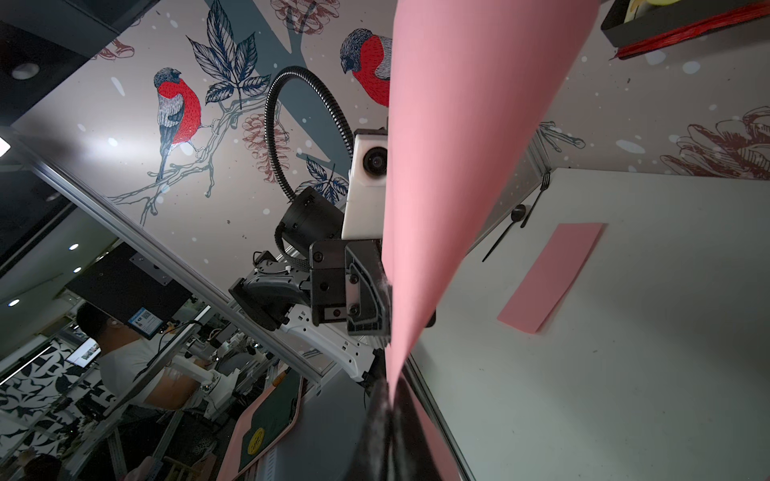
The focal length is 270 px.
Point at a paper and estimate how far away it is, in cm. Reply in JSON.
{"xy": [557, 266], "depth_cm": 62.1}
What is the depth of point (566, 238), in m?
0.66
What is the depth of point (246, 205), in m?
0.73
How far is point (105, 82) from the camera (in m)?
0.58
